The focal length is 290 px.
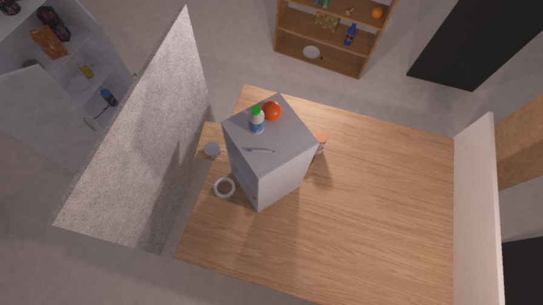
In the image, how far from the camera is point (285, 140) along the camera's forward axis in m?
1.00

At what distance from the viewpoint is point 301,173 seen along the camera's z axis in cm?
124.3

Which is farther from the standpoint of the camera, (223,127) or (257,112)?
(223,127)

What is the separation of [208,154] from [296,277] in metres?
0.73

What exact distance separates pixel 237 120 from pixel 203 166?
121.4 cm

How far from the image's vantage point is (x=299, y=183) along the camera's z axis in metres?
1.39

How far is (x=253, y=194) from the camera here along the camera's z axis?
1409mm

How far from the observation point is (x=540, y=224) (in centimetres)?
209.5

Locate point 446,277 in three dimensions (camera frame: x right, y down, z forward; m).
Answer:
(0.802, 0.574, 1.307)

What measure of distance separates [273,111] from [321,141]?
1.625ft

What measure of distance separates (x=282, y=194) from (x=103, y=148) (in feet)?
2.54

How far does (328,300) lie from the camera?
1.24 m

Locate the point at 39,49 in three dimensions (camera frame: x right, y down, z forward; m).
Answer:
(-1.413, -0.625, 1.733)

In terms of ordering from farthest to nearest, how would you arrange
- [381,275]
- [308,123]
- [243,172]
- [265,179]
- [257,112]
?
1. [308,123]
2. [381,275]
3. [243,172]
4. [265,179]
5. [257,112]

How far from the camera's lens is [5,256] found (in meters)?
1.83

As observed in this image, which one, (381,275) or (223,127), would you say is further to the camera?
(381,275)

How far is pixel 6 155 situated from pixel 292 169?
2283mm

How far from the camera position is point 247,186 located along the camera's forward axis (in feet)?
4.69

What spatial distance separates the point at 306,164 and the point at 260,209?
35.5 cm

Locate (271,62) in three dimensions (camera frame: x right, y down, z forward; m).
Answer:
(0.003, -0.829, 2.608)

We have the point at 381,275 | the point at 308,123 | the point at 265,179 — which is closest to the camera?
the point at 265,179

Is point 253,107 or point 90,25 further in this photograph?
point 90,25
